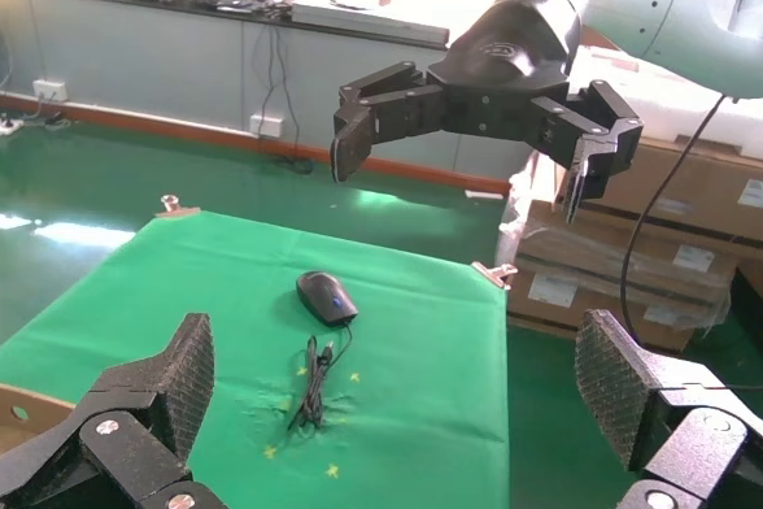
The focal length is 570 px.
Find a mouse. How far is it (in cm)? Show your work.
Position in the image: (327, 297)
Edge pixels: (310, 312), (342, 283)
Span in the image = √((342 - 310)² + (312 - 283)²) = 43 px
True span ≈ 6.0 cm
Depth = focal length · true span / span in the image = 570 · 6.0 / 43 = 79.5 cm
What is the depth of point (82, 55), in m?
3.021
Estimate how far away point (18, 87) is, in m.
3.211
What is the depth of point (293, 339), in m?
0.725
